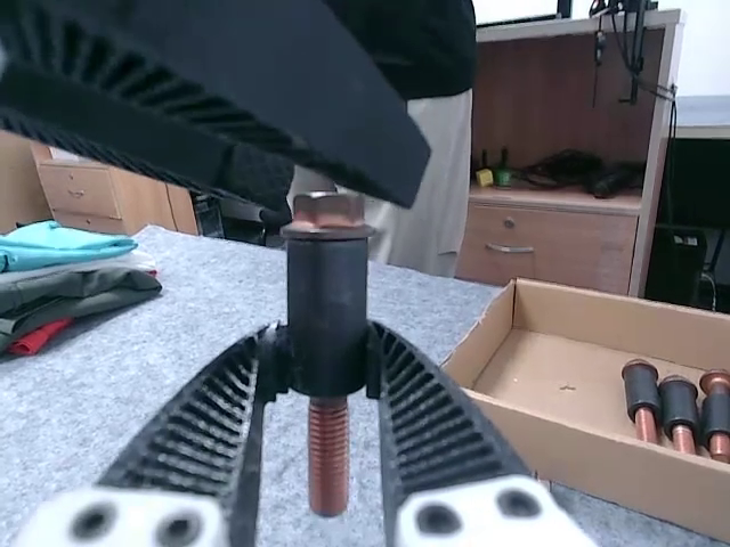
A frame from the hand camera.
### Depth to the spot at (x=246, y=72), please.
Around 7.0 centimetres

### As seen in the photo, which lies farther from the camera: the sleeved bolt at pixel (x=327, y=279) or the spot at (x=574, y=331)?
The spot at (x=574, y=331)

### What is the direct line distance between the sleeved bolt at pixel (x=327, y=279) and the spot at (x=574, y=331)?
Around 32.1 centimetres

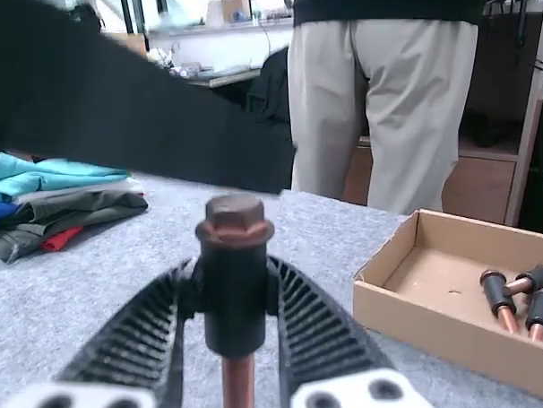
### Depth to the single bolt at pixel (x=234, y=224), please.
Around 11.0 centimetres

### As seen in the photo, which lies farther from the camera: the black sleeve at pixel (x=234, y=305) or the spot at (x=153, y=341)?
The black sleeve at pixel (x=234, y=305)

### What is the direct line distance between the black sleeve at pixel (x=234, y=305) and the single bolt at pixel (x=234, y=224)?
Around 2.3 centimetres

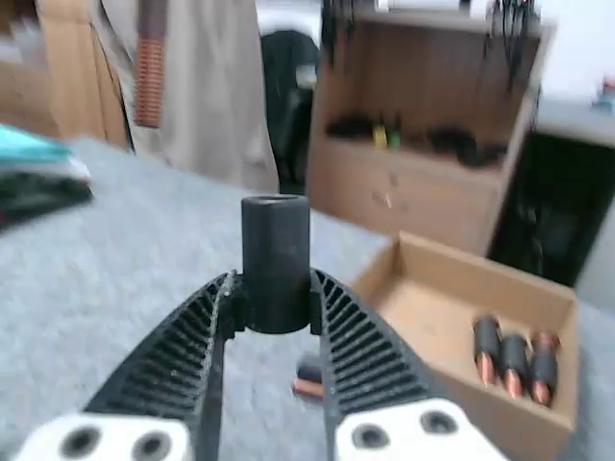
### Depth to the sleeve at pixel (x=275, y=240), please.
Around 12.0 centimetres

### As seen in the photo, which lies farther from the camera: the spot at (x=460, y=114) or the spot at (x=400, y=374)?
The spot at (x=460, y=114)

### What is the direct line distance between the spot at (x=445, y=22) and the sleeve at pixel (x=275, y=240)?
Around 120.0 centimetres

